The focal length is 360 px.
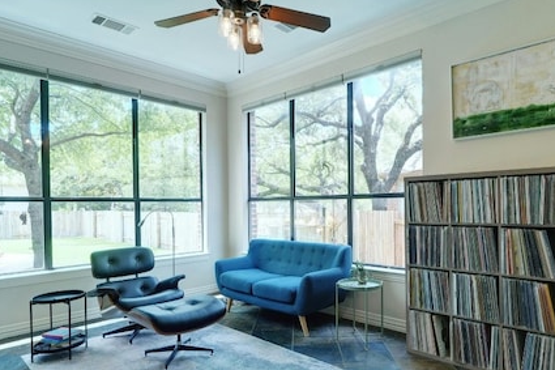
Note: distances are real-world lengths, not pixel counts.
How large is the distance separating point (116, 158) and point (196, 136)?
3.75 ft

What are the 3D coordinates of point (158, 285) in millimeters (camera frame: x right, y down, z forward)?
(-1189, 1047, 3761)

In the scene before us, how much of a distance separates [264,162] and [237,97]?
108 cm

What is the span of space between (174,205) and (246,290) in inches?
69.1

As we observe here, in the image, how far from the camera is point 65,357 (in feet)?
10.2

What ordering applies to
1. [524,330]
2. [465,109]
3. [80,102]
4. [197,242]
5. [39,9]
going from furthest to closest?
[197,242] → [80,102] → [39,9] → [465,109] → [524,330]

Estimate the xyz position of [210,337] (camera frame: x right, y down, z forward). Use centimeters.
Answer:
(-62, 147, 341)

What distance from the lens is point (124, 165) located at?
4616 mm

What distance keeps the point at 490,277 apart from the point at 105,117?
14.4 ft

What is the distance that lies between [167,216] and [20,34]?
236 cm

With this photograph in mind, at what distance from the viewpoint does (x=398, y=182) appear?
137 inches

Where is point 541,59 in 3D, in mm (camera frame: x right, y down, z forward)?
(1926, -910, 2435)

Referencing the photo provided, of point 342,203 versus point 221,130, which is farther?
point 221,130

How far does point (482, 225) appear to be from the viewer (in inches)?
96.9

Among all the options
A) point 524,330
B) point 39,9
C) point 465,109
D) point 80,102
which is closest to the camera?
point 524,330

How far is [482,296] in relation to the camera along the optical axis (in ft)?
7.90

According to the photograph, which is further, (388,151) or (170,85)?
(170,85)

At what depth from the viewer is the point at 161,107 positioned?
4.98 m

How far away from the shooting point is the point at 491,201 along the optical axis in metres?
2.43

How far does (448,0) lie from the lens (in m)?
2.97

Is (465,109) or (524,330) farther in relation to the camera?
(465,109)

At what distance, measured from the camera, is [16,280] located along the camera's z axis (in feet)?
12.4

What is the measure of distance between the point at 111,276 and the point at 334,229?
240 centimetres
